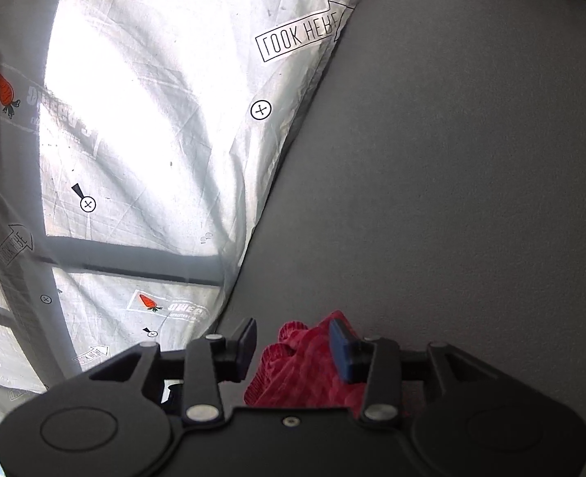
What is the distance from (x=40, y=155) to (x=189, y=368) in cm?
43.4

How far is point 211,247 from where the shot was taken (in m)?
0.512

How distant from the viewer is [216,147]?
1.316 ft

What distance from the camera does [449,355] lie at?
0.258ft

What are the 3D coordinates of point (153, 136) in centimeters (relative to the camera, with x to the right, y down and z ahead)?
(-18.6, -13.7, 35.9)

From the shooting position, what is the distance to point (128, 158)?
36.6 cm

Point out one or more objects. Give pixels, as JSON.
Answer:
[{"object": "garment", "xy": [309, 371]}]

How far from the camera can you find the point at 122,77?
29.3cm

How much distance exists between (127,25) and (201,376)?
380 mm

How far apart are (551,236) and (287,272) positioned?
28.8cm

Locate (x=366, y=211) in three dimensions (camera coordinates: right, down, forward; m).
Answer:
(0.059, -0.022, 0.242)

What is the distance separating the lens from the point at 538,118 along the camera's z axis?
111 millimetres

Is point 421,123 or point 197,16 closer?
point 421,123

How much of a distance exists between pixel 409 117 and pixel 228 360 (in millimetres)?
206

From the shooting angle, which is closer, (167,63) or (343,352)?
(343,352)

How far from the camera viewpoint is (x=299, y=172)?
36.9 cm

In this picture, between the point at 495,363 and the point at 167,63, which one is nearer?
the point at 495,363

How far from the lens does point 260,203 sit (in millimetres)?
459
